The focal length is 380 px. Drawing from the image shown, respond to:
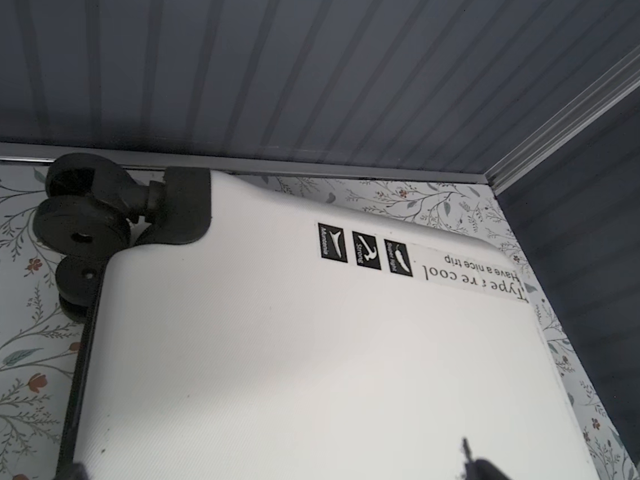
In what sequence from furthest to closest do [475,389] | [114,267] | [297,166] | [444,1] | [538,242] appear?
[538,242] → [297,166] → [444,1] → [475,389] → [114,267]

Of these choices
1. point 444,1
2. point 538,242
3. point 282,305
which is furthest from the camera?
point 538,242

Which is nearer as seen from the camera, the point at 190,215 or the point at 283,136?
the point at 190,215

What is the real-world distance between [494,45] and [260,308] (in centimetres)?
51.0

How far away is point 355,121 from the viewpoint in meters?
0.597

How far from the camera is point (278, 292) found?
0.232 m

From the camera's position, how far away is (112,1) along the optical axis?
347mm

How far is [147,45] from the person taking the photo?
0.392 meters

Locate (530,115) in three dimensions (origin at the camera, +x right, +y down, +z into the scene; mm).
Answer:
(364, -200, 730)

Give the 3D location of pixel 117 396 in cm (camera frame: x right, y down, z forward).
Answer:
(-9.6, 6.9, 16.5)

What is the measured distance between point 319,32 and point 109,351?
40.0 cm

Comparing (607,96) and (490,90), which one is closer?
(490,90)

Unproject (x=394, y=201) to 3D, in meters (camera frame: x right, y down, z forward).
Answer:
(0.120, -0.057, 0.661)

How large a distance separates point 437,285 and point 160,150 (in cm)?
40.7

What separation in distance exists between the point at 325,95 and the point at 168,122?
21.3 centimetres

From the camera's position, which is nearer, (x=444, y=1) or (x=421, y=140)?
(x=444, y=1)

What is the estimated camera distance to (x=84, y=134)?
454 millimetres

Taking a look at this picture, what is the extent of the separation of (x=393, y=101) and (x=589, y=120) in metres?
0.387

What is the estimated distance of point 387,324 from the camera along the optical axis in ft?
0.850

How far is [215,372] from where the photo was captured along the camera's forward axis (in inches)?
7.51

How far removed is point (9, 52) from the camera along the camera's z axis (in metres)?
0.349

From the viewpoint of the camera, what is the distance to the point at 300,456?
19.0 centimetres

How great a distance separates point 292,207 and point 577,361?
63.2cm
